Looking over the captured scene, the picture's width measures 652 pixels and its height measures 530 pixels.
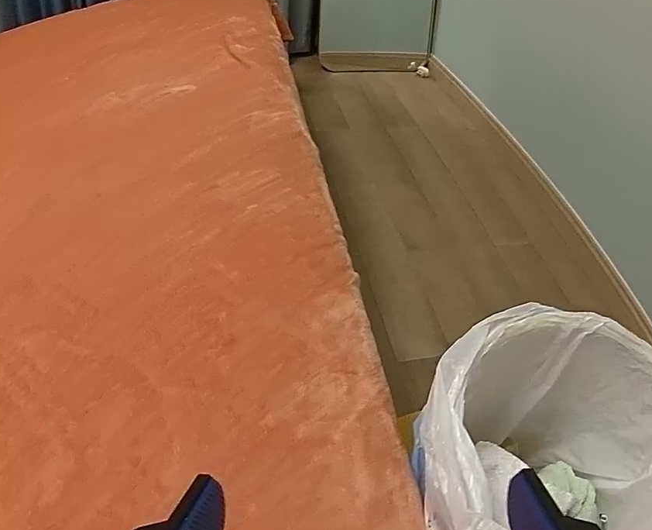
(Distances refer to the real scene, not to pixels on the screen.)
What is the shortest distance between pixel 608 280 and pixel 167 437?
1.129 m

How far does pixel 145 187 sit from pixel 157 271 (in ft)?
0.440

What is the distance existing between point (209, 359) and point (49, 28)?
1243 mm

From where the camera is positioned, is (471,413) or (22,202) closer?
(471,413)

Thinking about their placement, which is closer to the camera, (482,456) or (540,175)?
(482,456)

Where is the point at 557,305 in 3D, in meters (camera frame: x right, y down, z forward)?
(0.553, 0.083, 1.050)

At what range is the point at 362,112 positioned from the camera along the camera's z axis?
164.9 cm

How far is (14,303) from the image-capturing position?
380 millimetres

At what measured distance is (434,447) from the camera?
25.8 cm

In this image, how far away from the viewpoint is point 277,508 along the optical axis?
0.864ft

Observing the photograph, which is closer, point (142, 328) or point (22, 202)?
point (142, 328)

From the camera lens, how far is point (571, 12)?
106.2 centimetres

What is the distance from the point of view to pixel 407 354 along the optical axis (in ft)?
3.067

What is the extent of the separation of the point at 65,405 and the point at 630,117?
3.948ft

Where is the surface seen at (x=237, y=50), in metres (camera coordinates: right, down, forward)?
(-0.159, -0.384, 0.778)

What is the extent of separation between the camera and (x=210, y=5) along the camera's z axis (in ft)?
3.393

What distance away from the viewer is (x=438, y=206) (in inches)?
50.53

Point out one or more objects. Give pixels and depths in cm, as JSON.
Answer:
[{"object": "orange plush cover", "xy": [50, 310], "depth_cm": 37.3}]
